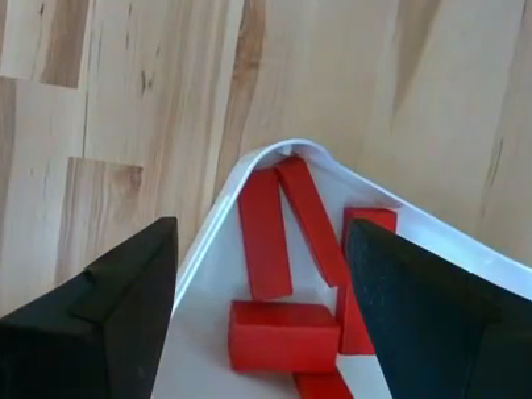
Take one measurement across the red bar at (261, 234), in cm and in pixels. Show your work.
Real span ≈ 2.5 cm
Edges: (243, 237), (285, 232)
Apparent span = √((285 - 243)² + (237 - 232)²) = 42 px
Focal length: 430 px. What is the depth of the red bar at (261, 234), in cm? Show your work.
Depth = focal length · real span / apparent span = 430 · 2.5 / 42 = 25.6 cm
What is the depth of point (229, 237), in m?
0.265
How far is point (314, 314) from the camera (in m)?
0.261
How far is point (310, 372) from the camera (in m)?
0.250
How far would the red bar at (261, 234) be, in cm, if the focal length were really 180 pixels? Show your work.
Depth = focal length · real span / apparent span = 180 · 2.5 / 42 = 10.7 cm
